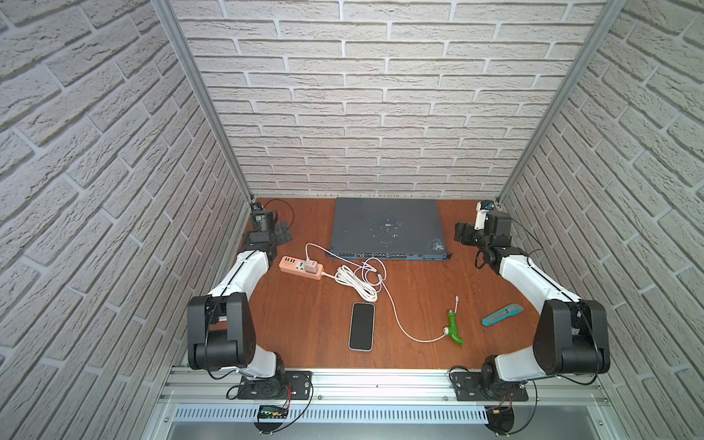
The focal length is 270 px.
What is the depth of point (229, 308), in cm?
44.7
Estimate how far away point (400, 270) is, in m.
0.996
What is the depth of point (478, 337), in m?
0.848
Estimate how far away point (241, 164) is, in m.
1.127
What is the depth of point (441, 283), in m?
0.964
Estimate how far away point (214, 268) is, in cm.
100.5
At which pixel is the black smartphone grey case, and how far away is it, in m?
(361, 336), 0.836 m
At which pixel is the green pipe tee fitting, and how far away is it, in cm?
(453, 328), 84.7 cm
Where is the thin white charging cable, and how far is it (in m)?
(380, 283), 0.951 m
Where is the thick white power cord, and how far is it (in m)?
(344, 274), 0.933 m
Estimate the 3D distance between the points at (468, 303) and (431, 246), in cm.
23.6
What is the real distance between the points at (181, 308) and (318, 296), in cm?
41.9
